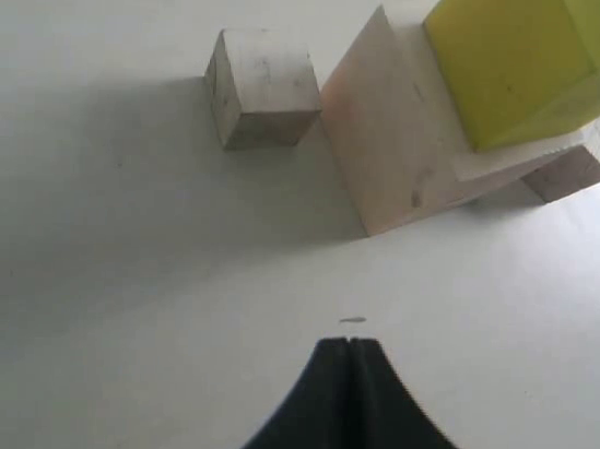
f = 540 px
With respect to the medium pale wood cube at (593, 161), where is the yellow cube at (532, 68) in depth from the camera: farther or closer? closer
If someone slid the medium pale wood cube at (593, 161) over to the small pale wood cube at (260, 77), would it travel up or down in the frame? up
To get to the yellow cube at (532, 68), must the small pale wood cube at (260, 77) move right or left in the picture? right
Assuming the medium pale wood cube at (593, 161) stays put, should the yellow cube at (532, 68) be carried down or up in the picture to reach it? down
quick one: does the medium pale wood cube at (593, 161) move right or left to get to the small pale wood cube at (260, 77)? left
